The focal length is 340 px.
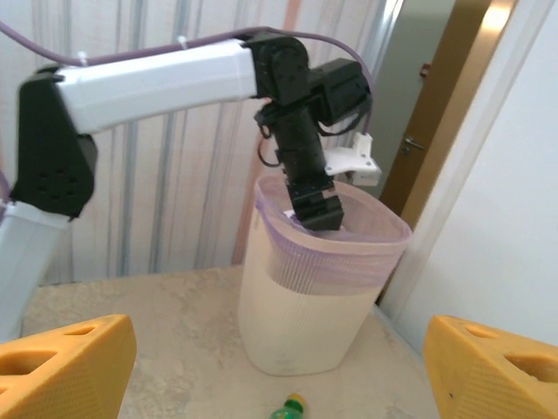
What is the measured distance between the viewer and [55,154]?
0.32 metres

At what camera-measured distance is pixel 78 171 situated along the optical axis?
1.077 ft

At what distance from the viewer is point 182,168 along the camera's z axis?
77.2cm

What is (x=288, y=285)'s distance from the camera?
0.52 m

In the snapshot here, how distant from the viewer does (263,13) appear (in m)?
0.69

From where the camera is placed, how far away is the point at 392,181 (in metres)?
2.29

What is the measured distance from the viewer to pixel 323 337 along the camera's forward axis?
0.58 meters

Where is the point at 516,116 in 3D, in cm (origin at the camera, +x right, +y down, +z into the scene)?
(46.0, -17.4, 65.3)

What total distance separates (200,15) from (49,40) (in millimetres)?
262

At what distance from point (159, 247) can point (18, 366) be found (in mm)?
804

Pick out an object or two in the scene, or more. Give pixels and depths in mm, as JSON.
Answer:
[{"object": "bin", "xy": [318, 288], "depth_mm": 516}]

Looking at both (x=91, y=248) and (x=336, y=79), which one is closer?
(x=336, y=79)

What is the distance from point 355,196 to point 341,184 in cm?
4.3

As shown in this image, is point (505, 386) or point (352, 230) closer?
point (505, 386)

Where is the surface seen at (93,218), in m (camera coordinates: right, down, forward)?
(-0.393, 0.024, 0.732)

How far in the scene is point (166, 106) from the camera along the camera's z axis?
33.9 centimetres

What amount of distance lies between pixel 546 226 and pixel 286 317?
49.6 cm

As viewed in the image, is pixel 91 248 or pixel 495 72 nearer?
pixel 495 72
